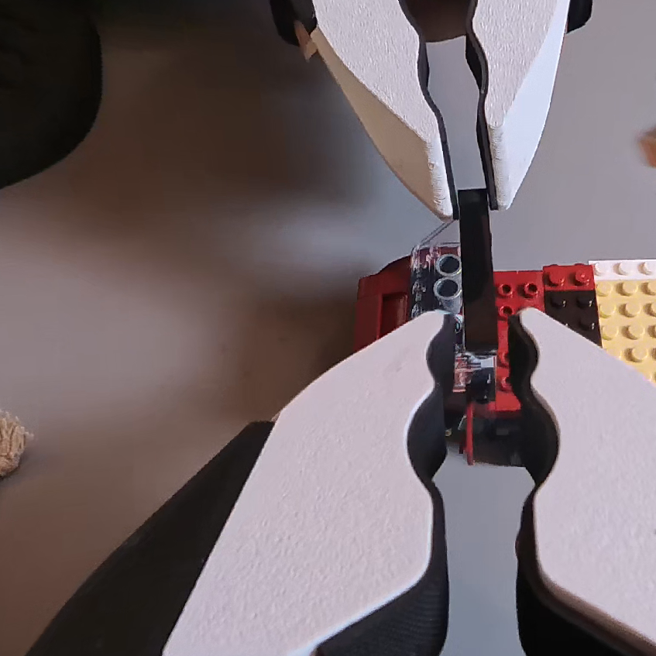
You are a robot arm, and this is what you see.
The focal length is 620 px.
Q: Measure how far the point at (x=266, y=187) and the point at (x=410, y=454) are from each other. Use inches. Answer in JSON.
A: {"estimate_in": 7.8}
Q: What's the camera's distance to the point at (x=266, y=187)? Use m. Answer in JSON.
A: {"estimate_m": 0.269}
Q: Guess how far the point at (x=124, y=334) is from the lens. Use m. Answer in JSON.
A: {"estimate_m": 0.245}
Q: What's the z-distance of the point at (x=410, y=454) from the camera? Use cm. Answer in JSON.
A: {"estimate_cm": 8.8}
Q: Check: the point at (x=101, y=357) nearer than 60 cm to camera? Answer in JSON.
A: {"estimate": true}
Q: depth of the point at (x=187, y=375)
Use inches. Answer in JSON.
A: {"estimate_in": 9.1}
